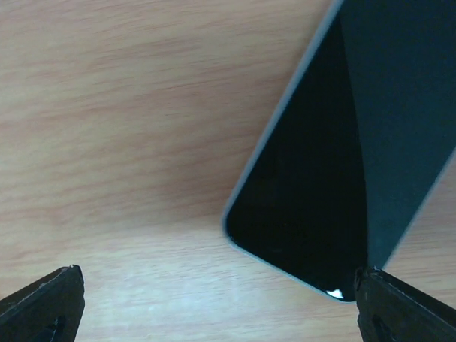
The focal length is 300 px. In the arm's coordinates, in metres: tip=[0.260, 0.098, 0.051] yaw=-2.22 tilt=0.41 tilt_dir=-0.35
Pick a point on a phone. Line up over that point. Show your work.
Phone: pixel (357, 142)
Where the gripper would land: (228, 250)
Gap right in the picture ~ 0.054 m
Gap up in the picture ~ 0.047 m
Picture right, in the arm's axes = (cos(yaw), sin(yaw)) = (cos(-2.22), sin(-2.22)) = (-0.605, -0.797)
Picture up, in the arm's axes = (-sin(yaw), cos(yaw)) = (0.797, -0.605)
Move = gap right * picture right + gap up * picture up = 0.054 * (-0.605, -0.797) + 0.047 * (0.797, -0.605) = (0.005, -0.071) m
New position = tip + move = (0.260, 0.098) + (0.005, -0.071) = (0.265, 0.027) m
Distance to move = sqrt(0.005**2 + (-0.071)**2) = 0.071 m
Lined up already (within 0.02 m)? 0.071 >= 0.02, so no
